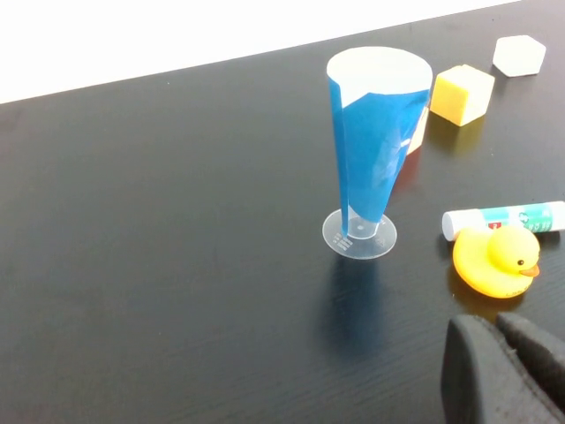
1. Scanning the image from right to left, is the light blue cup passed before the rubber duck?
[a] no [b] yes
[a] no
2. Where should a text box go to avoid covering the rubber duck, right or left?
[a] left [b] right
[a] left
